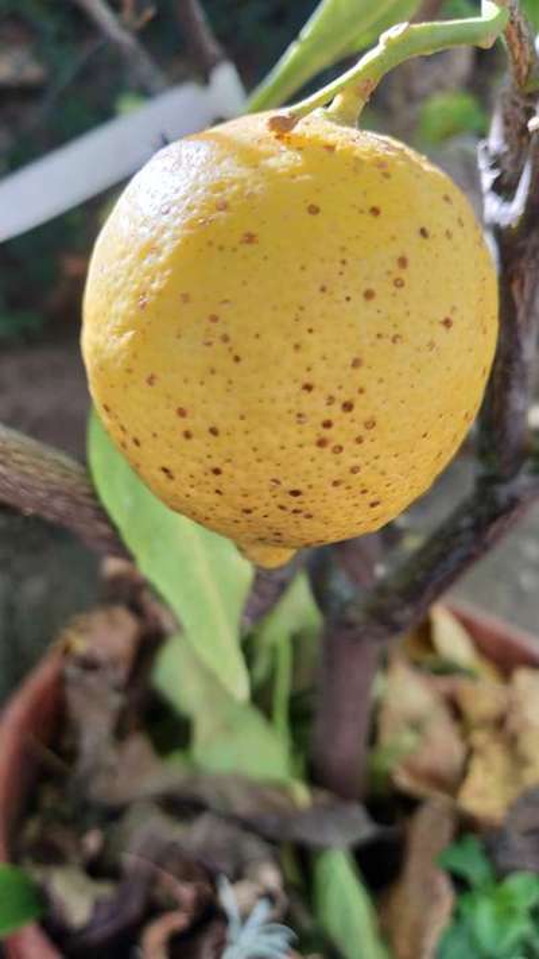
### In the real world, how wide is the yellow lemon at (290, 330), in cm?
7.4 centimetres.

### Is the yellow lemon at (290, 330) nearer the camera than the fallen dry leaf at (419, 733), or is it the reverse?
The yellow lemon.

